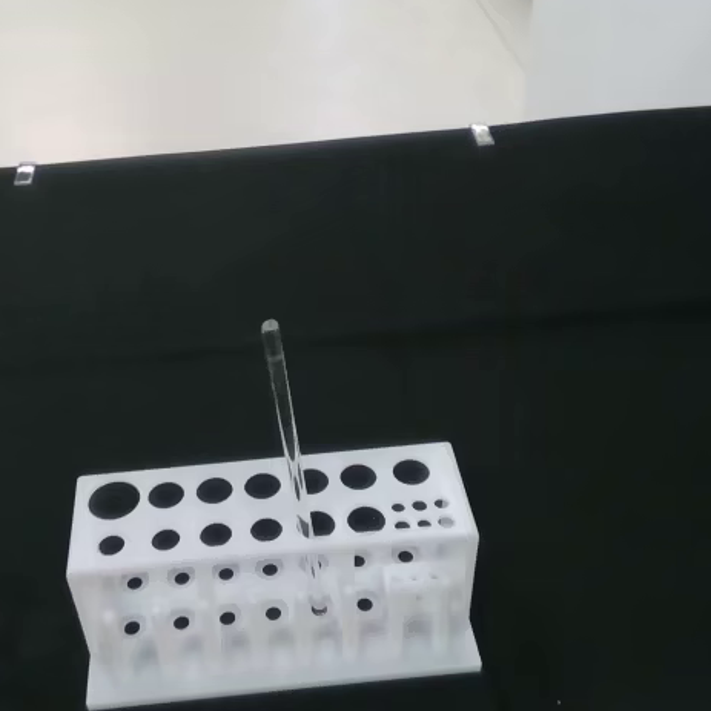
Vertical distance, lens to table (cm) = 51
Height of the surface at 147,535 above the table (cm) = 9
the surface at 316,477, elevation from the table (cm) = 8
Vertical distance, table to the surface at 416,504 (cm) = 8
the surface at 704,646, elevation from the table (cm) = 0
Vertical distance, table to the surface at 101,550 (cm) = 8
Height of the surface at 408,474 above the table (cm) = 7
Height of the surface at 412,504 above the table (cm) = 8
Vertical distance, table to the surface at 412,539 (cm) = 9
